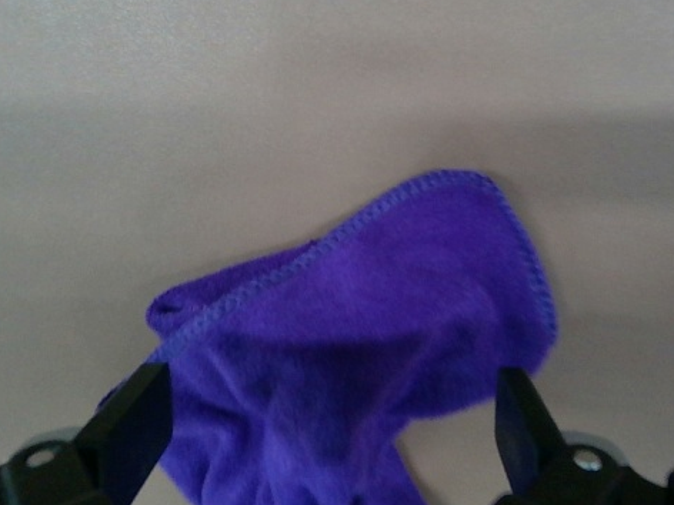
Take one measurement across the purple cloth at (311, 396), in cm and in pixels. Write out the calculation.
Physical span ~ 15.3 cm
Endpoints: (163, 464), (547, 290)
Span in pixels = sqrt((547 - 163)**2 + (464 - 290)**2) = 422 px
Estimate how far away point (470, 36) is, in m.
0.179
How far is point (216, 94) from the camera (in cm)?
18.8
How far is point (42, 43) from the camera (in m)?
0.188
